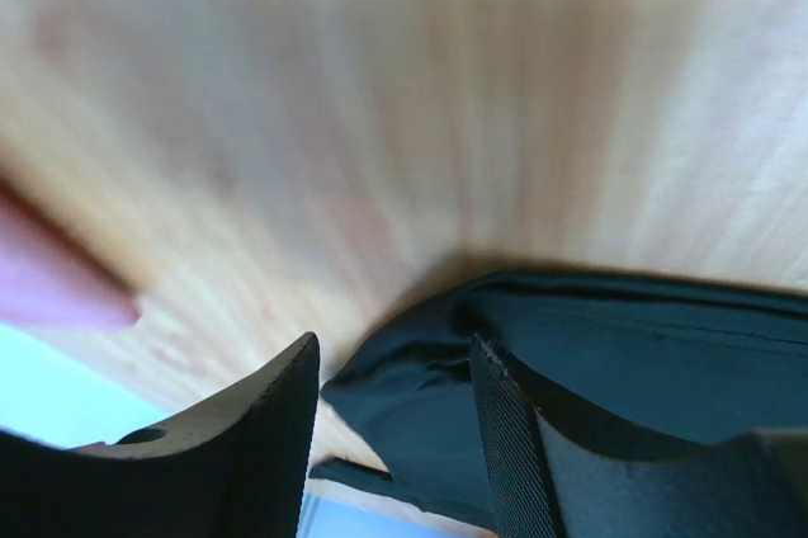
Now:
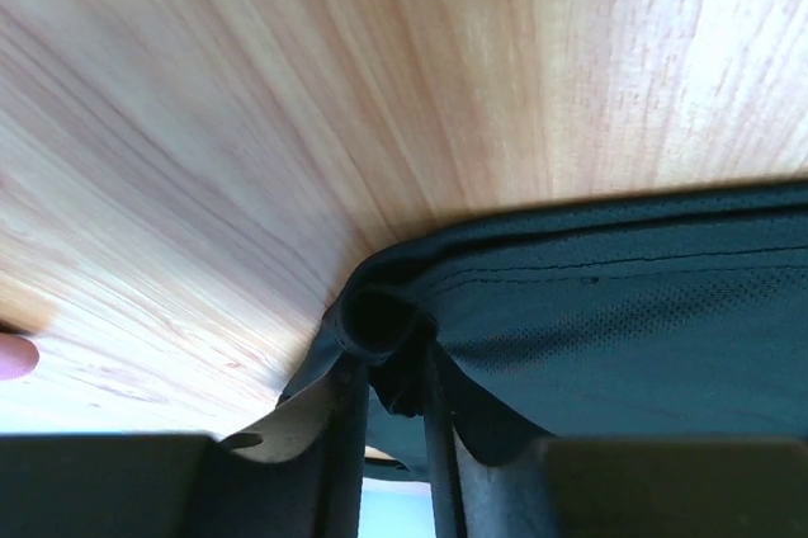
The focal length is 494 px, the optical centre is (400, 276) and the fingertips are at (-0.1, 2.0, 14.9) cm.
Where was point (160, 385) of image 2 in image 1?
[212, 357]
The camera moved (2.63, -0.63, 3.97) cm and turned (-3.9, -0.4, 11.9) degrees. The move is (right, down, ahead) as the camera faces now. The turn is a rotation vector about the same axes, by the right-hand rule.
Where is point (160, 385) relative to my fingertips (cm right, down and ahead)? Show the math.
Same point in image 1: (212, 357)
Lens distortion: small
With the camera's turn undone = (212, 357) rotated by (3.9, 0.4, -11.9) degrees = (235, 359)
Shift in x = 235 − 160 = 75 px
Pixels from centre = 235 − 400 = -165 px
Depth = (focal length × move right − pixels from centre × move ahead) / shift = (494 × 2.63 − (-165) × 3.97) / 75 = (1299.22 − (-655.05)) / 75 = 1954.27 / 75 = 26.1 cm
Right of the camera = (x − centre x) × depth / focal length = (160 − 400) × 26.1 / 494 = -12.7 cm
Down from the camera = (y − centre y) × depth / focal length = (385 − 276) × 26.1 / 494 = 5.8 cm
From the fingertips = (right, down, depth) − fingertips = (-12.7, 5.8, 26.1) − (-0.1, 2.0, 14.9) = (-12.6, 3.8, 11.2) cm
Between the fingers? no
